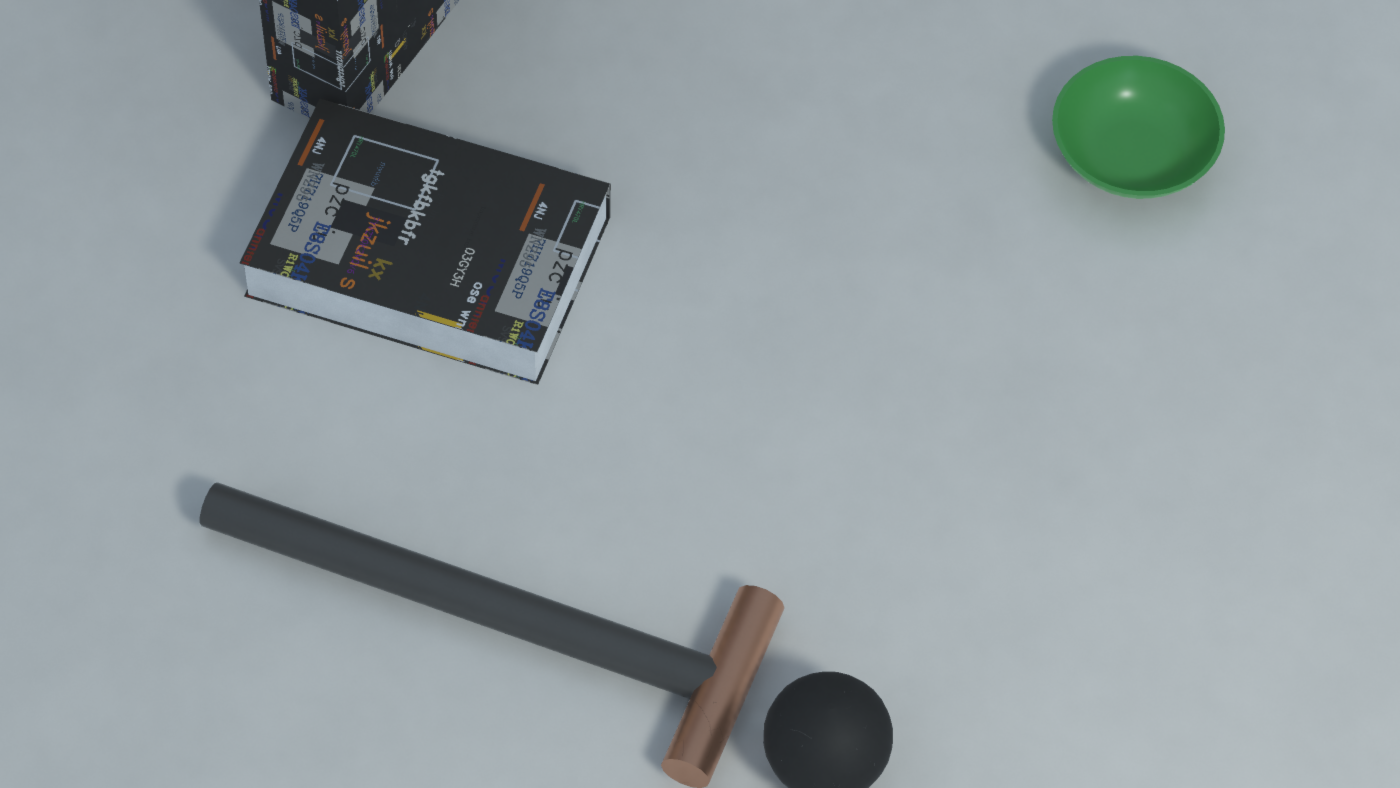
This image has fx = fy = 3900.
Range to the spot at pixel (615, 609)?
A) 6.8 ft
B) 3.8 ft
A) 6.8 ft
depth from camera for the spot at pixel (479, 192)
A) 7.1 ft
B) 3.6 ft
A) 7.1 ft
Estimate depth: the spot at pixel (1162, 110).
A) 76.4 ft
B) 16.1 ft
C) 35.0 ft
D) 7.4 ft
D) 7.4 ft
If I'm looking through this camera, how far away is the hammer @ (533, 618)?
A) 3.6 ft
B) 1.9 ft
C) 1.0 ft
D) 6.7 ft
D) 6.7 ft
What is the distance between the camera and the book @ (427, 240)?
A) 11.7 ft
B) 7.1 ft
B) 7.1 ft
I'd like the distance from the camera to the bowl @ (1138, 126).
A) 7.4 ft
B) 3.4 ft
A) 7.4 ft
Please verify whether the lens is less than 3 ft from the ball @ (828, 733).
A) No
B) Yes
A) No
